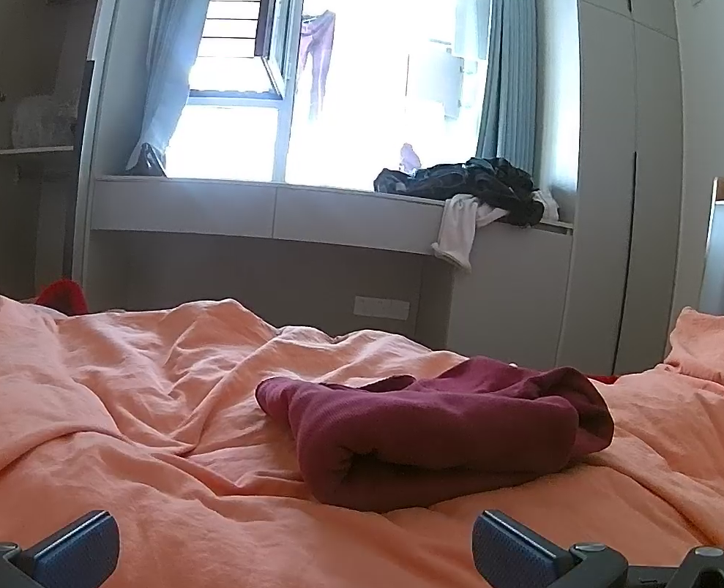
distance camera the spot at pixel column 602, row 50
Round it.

1.94 metres.

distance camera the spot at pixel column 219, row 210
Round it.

1.84 metres.

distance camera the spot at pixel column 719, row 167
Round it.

1.77 metres.

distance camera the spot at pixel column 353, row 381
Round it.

0.63 metres.

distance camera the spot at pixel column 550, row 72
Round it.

2.20 metres.

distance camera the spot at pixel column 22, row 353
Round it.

0.53 metres.

